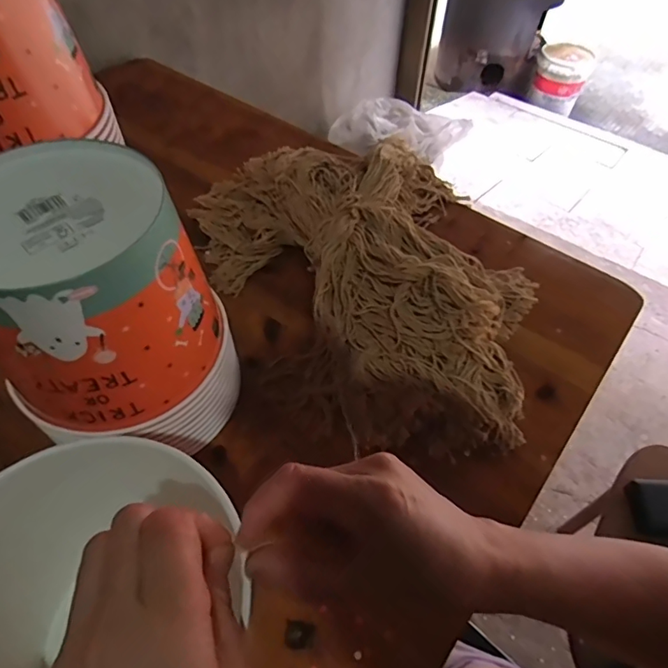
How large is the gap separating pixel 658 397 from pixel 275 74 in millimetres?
1237

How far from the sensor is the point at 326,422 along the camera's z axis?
41.7 centimetres

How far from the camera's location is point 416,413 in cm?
40.9

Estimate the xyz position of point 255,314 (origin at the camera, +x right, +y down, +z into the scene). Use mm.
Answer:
(-80, -20, 495)

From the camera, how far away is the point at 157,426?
352 millimetres

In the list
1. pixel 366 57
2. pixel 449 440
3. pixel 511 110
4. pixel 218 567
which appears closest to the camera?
pixel 218 567

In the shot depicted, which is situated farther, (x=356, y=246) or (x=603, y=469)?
(x=603, y=469)

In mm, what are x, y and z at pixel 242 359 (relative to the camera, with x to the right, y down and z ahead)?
(-87, 24, 461)

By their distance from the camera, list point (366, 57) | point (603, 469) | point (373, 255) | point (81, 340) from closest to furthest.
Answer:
point (81, 340) < point (373, 255) < point (603, 469) < point (366, 57)

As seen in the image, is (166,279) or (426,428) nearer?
(166,279)

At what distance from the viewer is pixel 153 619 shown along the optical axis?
0.17 meters

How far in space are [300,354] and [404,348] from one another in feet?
0.34

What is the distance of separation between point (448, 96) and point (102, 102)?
2527 millimetres

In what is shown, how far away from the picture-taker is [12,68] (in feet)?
1.03

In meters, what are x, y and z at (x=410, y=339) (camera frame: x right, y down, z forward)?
(0.066, 0.005, 0.421)

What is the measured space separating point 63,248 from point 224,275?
25.0cm

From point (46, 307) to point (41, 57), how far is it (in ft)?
0.64

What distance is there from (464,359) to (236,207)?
318 millimetres

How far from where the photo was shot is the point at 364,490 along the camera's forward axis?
0.22m

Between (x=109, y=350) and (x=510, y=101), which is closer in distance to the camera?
(x=109, y=350)

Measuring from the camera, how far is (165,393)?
33.9cm

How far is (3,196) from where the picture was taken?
290mm

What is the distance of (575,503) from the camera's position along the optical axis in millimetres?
1077
